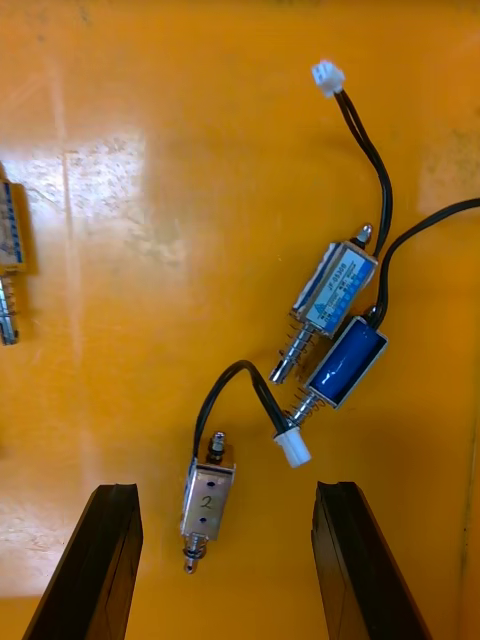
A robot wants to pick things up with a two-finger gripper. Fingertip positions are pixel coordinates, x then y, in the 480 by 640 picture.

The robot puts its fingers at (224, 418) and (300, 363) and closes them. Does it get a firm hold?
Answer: Yes

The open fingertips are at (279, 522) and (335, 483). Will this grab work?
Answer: No

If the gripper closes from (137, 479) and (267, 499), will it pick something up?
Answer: Yes

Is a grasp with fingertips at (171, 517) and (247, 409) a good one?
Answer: No

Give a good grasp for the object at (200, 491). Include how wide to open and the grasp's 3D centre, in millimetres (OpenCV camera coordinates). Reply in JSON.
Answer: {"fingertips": [[139, 457], [275, 471]], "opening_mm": 51, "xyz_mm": [-8, 57, 145]}

